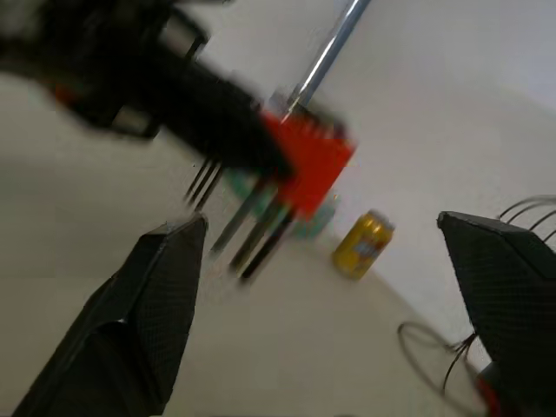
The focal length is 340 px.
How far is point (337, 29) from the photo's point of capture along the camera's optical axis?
0.846m

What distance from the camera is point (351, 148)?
16.1 centimetres

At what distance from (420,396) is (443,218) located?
0.380m

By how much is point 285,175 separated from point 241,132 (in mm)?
29

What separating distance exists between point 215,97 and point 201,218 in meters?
0.063

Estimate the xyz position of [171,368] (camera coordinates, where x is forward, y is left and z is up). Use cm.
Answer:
(7.4, 2.2, -3.5)

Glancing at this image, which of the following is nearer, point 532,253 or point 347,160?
point 532,253

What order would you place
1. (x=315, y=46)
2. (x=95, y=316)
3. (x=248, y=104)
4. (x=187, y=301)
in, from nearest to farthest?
(x=95, y=316)
(x=187, y=301)
(x=248, y=104)
(x=315, y=46)

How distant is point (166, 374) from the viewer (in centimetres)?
7.1

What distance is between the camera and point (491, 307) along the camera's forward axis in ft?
0.259

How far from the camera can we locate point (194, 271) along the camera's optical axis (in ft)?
0.305

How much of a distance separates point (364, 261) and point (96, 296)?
0.576 m

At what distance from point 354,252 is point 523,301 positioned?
21.32 inches

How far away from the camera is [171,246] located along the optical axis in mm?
76

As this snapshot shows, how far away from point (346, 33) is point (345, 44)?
0.029 m

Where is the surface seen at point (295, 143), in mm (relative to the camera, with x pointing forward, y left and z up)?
(156, -10, 29)

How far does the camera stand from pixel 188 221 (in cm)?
9.2

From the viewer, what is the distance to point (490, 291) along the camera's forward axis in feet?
0.260

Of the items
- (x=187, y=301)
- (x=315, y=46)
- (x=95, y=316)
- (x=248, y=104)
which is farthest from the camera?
(x=315, y=46)

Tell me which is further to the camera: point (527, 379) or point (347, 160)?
point (347, 160)

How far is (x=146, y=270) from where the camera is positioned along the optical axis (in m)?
0.066

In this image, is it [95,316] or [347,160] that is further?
[347,160]

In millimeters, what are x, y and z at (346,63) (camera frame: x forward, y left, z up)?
(842, -177, 357)
